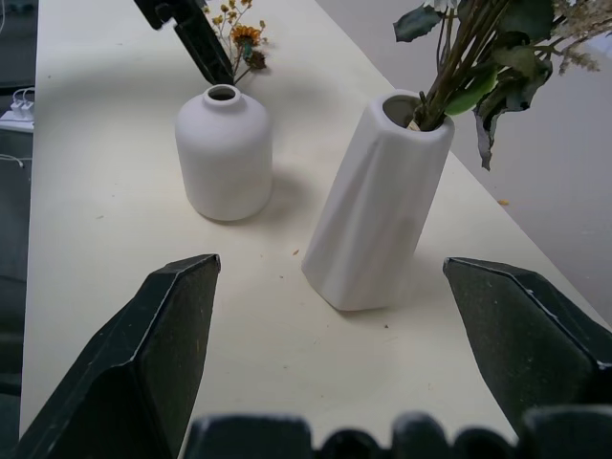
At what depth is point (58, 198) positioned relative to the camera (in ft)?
0.996

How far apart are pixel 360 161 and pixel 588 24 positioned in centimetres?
10.1

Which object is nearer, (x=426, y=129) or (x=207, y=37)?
(x=426, y=129)

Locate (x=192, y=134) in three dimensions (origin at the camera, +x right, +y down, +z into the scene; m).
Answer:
(-0.072, -0.063, 0.252)

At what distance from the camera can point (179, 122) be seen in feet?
0.847

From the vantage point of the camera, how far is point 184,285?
0.075 metres

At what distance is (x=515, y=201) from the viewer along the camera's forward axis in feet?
1.217

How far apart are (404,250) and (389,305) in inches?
2.59

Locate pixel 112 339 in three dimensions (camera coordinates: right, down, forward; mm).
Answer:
(-30, 18, 61)

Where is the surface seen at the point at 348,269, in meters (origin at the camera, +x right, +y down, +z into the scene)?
(0.030, 0.025, 0.237)

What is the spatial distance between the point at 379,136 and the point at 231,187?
0.430 ft

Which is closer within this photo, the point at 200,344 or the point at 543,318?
the point at 543,318

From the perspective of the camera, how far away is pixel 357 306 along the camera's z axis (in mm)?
263

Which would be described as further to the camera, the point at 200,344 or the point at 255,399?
the point at 255,399

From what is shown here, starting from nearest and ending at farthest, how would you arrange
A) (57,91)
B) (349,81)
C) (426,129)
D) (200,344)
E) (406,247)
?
(200,344) < (426,129) < (406,247) < (57,91) < (349,81)

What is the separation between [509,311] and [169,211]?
280 millimetres

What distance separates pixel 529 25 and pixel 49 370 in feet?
0.964

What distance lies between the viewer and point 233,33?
1.579ft

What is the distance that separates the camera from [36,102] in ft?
1.231

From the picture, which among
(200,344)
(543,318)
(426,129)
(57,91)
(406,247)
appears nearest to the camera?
(543,318)

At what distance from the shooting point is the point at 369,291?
0.823 feet

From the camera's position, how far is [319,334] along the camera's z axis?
0.854 ft

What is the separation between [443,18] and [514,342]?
158 mm
